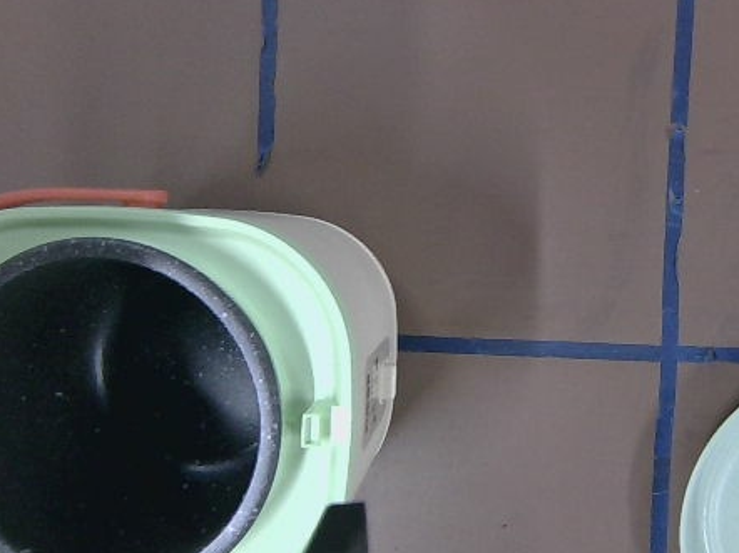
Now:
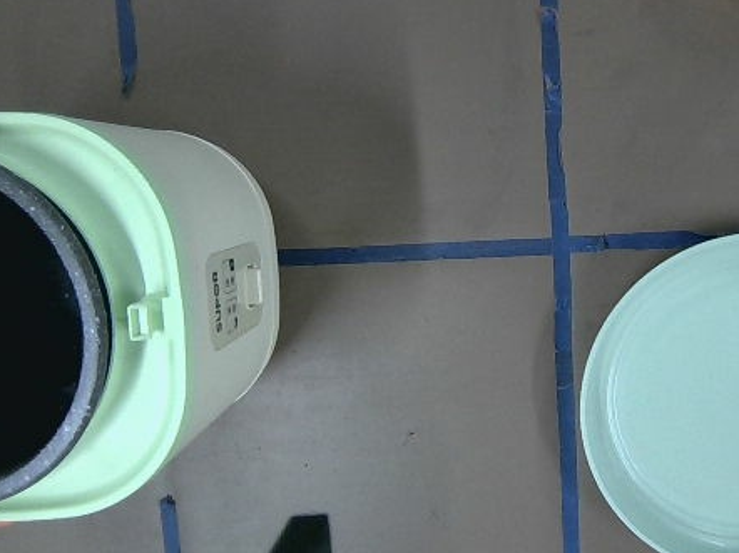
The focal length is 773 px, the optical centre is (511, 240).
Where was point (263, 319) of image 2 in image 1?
[385, 411]
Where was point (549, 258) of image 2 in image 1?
[656, 364]
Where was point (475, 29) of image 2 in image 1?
[605, 139]
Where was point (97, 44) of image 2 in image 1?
[237, 121]
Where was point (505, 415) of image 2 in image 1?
[599, 515]
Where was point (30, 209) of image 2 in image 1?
[223, 315]
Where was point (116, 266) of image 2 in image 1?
[289, 372]
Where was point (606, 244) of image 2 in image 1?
[714, 356]
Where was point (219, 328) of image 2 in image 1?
[366, 429]
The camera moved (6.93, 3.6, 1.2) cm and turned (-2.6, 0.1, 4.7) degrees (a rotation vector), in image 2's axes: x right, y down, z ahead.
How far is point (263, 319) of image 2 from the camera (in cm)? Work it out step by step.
In image 1: (385, 411)
Lens distortion: small
With the camera's turn undone = (385, 411) rotated by (2.6, -0.1, -4.7) degrees = (398, 384)
Shift in x = 398 - 263 = 135 px
Pixels from centre = 398 - 511 = -113 px
Depth = (focal length × move right - pixels from centre × move ahead) / shift = (773 × 6.93 - (-113) × 1.2) / 135 = (5356.89 - (-135.6)) / 135 = 5492.49 / 135 = 40.7 cm
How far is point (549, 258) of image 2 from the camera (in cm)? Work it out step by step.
In image 1: (656, 364)
Lens distortion: small
With the camera's turn undone = (656, 364) rotated by (2.6, -0.1, -4.7) degrees = (662, 316)
Shift in x = 662 - 549 = 113 px
Pixels from centre = 662 - 511 = 151 px
Depth = (focal length × move right - pixels from centre × move ahead) / shift = (773 × 6.93 - 151 × 1.2) / 113 = (5356.89 - 181.2) / 113 = 5175.69 / 113 = 45.8 cm
